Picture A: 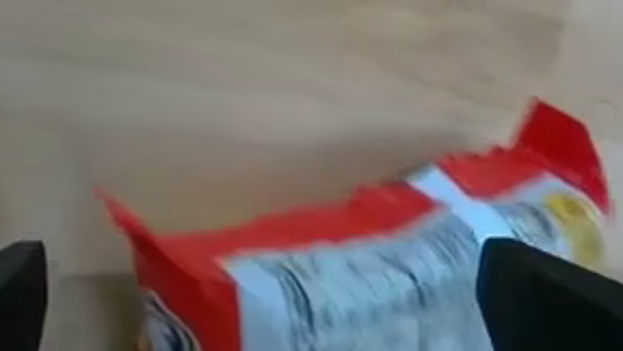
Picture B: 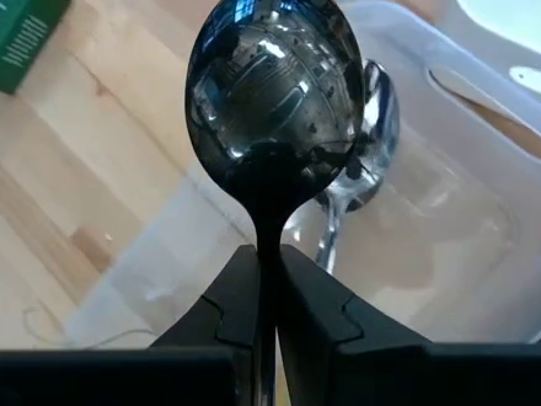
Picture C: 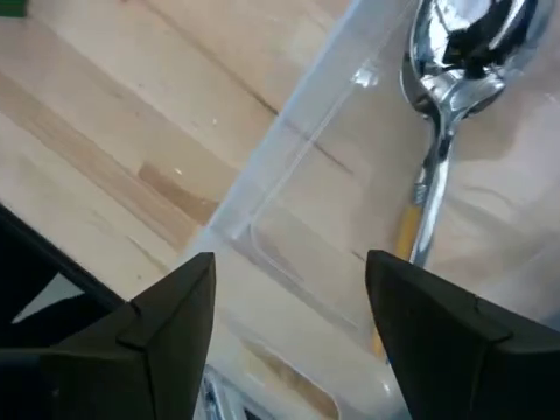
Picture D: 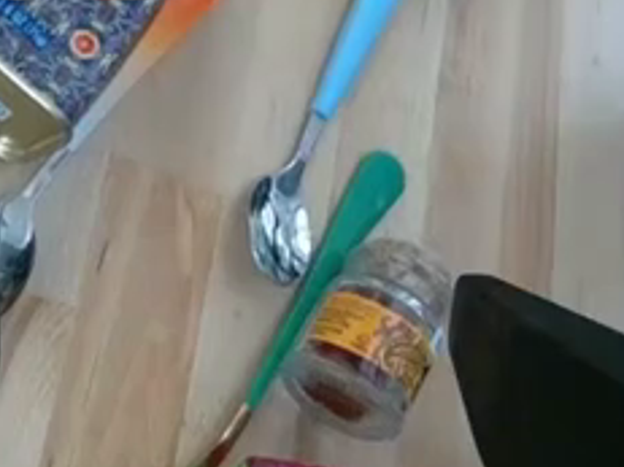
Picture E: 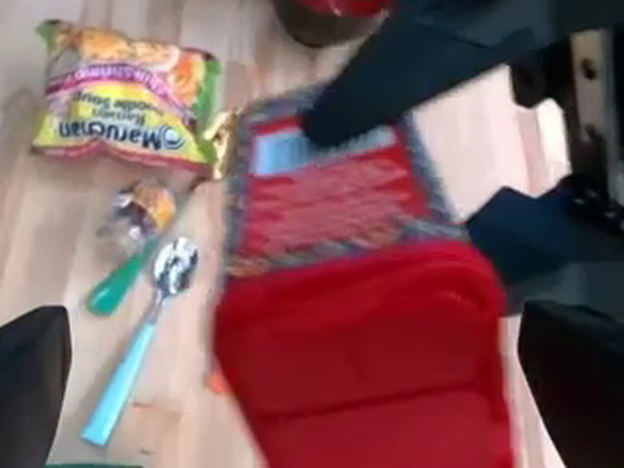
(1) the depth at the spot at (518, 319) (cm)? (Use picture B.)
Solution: 20.8 centimeters, roughly.
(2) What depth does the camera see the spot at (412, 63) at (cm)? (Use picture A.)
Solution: That's 16.1 centimeters.
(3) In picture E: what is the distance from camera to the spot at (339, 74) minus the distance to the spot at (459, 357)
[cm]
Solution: 4.2 centimeters, approximately.
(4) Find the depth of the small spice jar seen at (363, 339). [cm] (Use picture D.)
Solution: The camera is 27.2 centimeters from the small spice jar seen at (363, 339).
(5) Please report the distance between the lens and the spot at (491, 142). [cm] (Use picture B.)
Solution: The depth is 21.1 centimeters.
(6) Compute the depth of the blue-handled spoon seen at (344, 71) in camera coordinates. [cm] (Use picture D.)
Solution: 31.8 centimeters, roughly.
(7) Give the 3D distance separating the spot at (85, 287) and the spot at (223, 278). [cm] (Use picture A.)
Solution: approx 4.2 centimeters
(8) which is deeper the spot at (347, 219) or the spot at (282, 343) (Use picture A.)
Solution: The spot at (347, 219), I'd say.
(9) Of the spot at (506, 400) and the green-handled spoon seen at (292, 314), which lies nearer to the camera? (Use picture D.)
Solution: The spot at (506, 400).
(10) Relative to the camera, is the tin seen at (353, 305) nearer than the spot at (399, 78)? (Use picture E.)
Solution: yes
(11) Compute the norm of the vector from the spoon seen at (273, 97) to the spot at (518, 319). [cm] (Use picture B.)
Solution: 18.8 centimeters
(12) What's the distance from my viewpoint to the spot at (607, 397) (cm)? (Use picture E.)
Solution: 9.7 centimeters.
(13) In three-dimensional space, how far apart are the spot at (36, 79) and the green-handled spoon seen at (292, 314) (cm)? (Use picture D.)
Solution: roughly 13.0 centimeters
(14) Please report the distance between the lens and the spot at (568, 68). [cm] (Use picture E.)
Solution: Depth: 18.4 centimeters.
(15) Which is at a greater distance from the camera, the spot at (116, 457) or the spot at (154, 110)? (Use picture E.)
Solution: That would be the spot at (154, 110).
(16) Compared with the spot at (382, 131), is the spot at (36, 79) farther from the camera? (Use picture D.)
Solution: no
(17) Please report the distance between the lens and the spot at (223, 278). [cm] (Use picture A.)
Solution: Somewhere near 9.9 centimeters.
